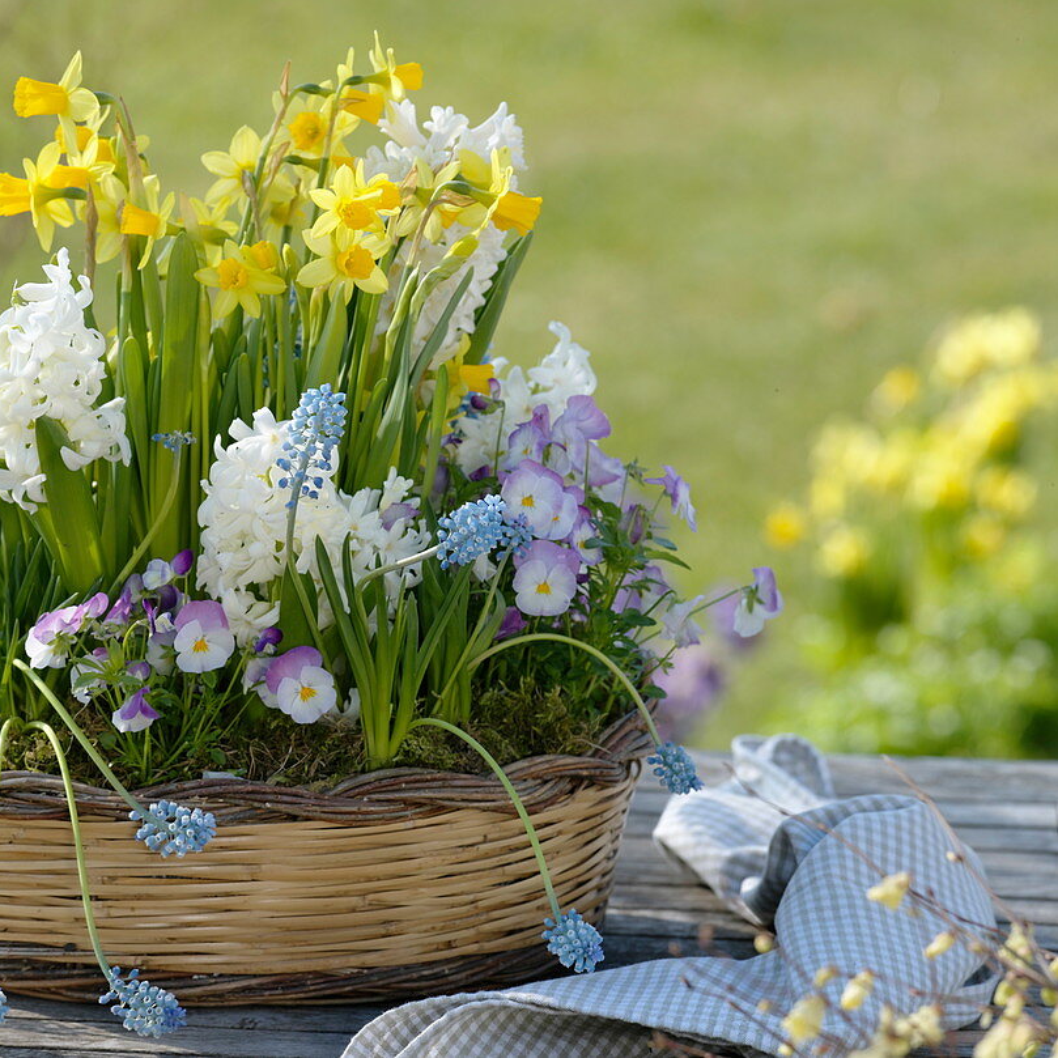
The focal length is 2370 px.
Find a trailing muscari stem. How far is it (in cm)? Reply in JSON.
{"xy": [122, 985], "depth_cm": 112.7}
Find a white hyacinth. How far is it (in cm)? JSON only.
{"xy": [433, 156], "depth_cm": 125.4}
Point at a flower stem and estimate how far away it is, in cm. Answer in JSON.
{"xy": [76, 841], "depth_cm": 114.1}
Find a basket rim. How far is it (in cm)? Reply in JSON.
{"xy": [251, 798], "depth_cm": 115.5}
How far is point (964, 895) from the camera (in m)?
1.30
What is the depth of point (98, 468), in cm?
121.2
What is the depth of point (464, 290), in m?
1.23
